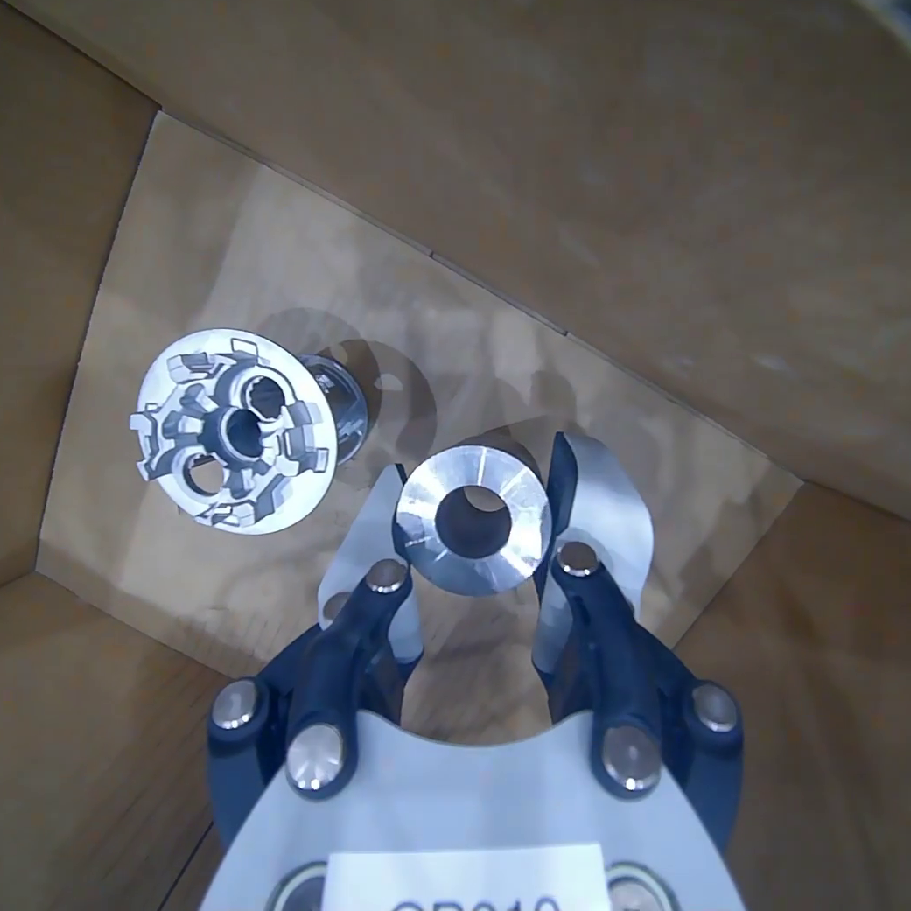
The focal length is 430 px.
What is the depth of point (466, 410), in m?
0.171
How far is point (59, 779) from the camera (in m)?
0.141
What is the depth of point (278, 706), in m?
0.072
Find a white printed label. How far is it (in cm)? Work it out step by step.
Position in the image: (563, 877)
Opposite edges: (326, 877), (605, 877)
Apparent size = 605 - 326 = 279 px
True size ≈ 3.4 cm
Depth = focal length * true size / apparent size = 430 * 3.4 / 279 = 5.2 cm
